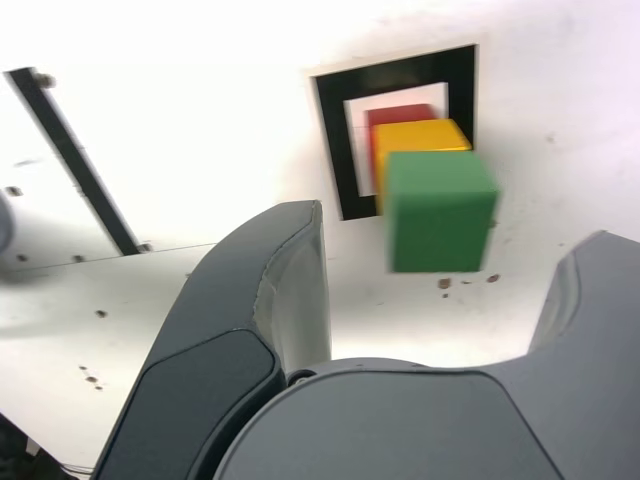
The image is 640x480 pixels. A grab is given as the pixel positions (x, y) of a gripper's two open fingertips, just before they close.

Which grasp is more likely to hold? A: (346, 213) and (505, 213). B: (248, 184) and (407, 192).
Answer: A

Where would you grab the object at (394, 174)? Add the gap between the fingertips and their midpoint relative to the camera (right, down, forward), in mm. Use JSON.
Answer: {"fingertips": [[348, 191], [505, 203]], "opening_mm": 74, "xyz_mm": [52, -20, 183]}

